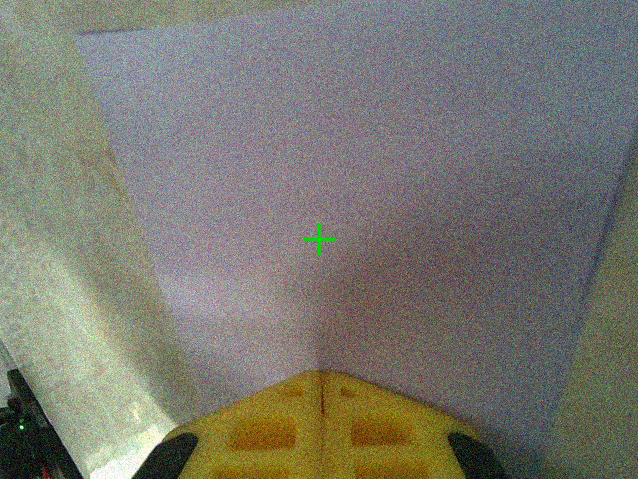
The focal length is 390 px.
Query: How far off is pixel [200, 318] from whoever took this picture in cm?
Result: Roughly 12.9 cm from the viewpoint.
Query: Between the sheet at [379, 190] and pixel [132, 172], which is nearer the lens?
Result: Looks like the sheet at [379, 190].
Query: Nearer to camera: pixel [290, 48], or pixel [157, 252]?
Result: Pixel [290, 48] sits closer.
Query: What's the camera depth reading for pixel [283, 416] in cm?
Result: The camera is 7.1 cm from pixel [283, 416].
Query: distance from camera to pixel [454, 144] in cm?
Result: It's about 6.2 cm away.
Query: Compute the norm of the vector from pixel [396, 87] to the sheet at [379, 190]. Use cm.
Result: It's about 1.8 cm.
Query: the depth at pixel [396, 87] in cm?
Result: Around 6.6 cm.
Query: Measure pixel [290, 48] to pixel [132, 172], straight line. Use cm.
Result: Somewhere around 8.5 cm.
